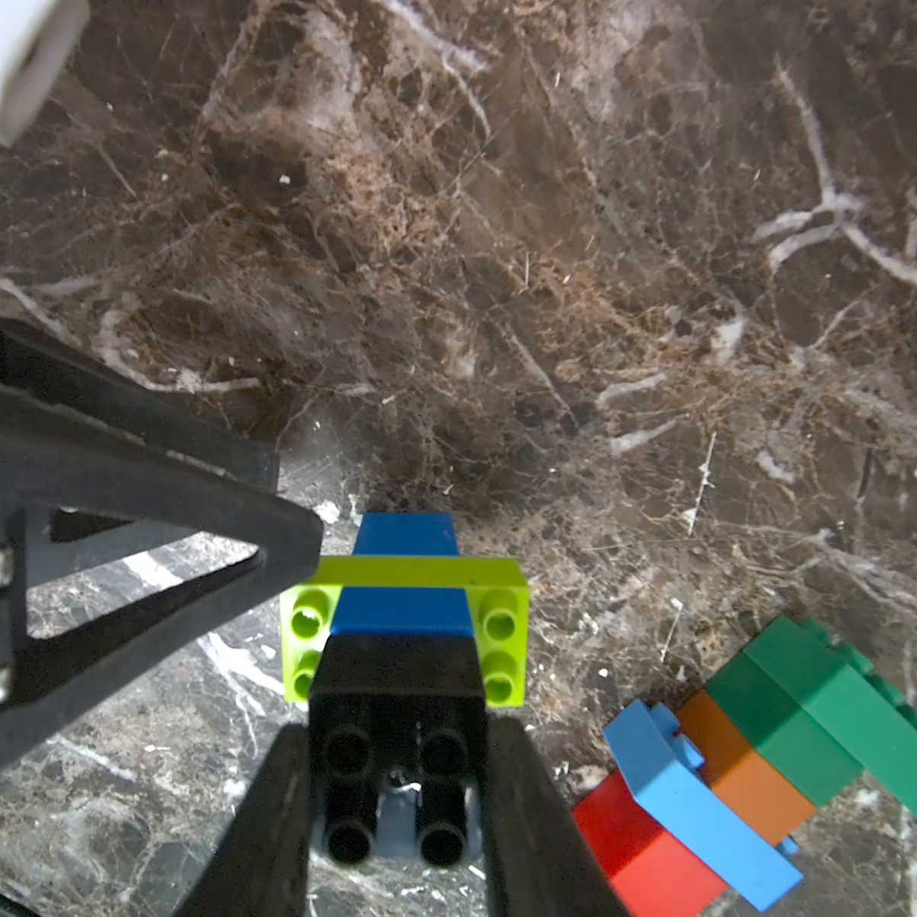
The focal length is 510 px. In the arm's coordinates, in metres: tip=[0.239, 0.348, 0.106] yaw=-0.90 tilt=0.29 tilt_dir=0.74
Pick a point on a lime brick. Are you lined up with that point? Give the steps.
Lime brick: at (414, 573)
Going straight down, the gripper lands at: (404, 749)
Gap right in the picture ≈ 0.002 m
Gap up in the picture ≈ 0.014 m
Picture right, in the arm's axes = (cos(yaw), sin(yaw)) = (cos(-0.90), sin(-0.90)) = (0.622, -0.783)
Picture up, in the arm's axes = (-sin(yaw), cos(yaw)) = (0.783, 0.622)
Move = gap right × picture right + gap up × picture up = 0.002 × (0.622, -0.783) + 0.014 × (0.783, 0.622) = (0.012, 0.007) m
Target = tip + move = (0.239, 0.348) + (0.012, 0.007) = (0.251, 0.355) m
Length of the move = √(0.012² + 0.007²) = 0.014 m
Lined up (within 0.02 m)? 0.014 < 0.02, so yes
